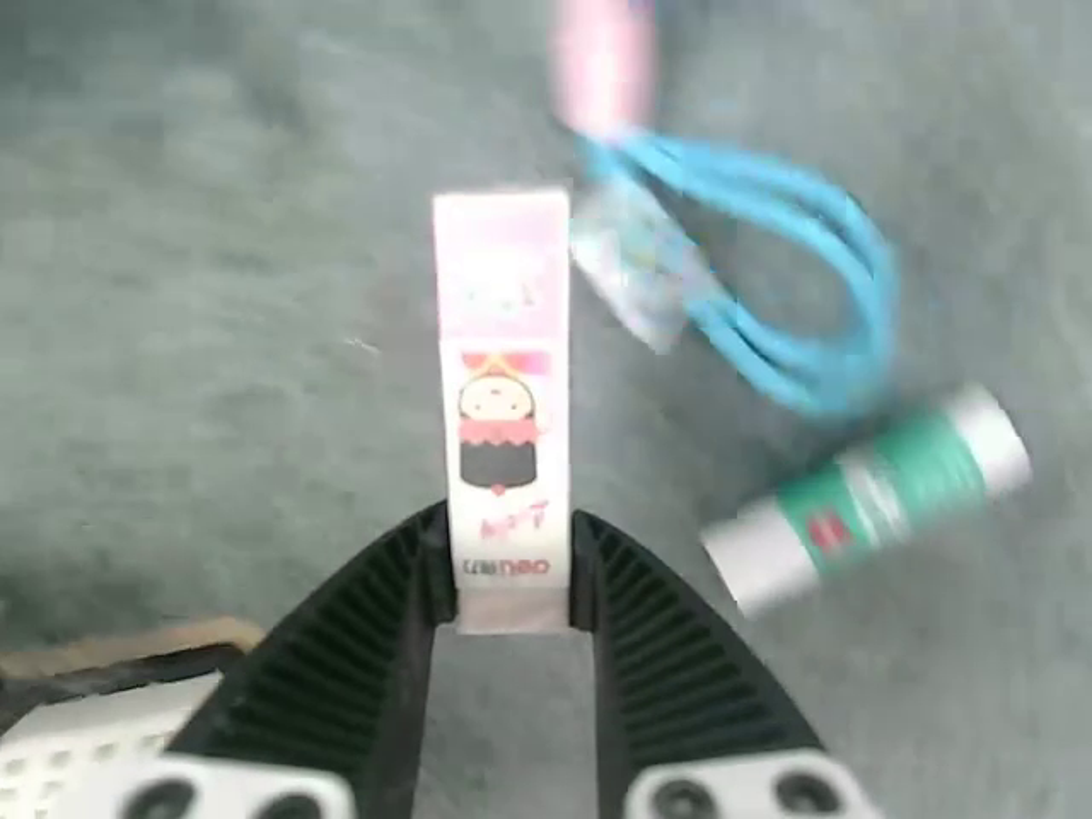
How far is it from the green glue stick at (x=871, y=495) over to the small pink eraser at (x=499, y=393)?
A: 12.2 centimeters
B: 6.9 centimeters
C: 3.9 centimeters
A: 12.2 centimeters
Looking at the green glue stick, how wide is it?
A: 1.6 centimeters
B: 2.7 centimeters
B: 2.7 centimeters
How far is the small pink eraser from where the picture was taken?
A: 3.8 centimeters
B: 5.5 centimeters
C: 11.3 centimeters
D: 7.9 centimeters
C: 11.3 centimeters
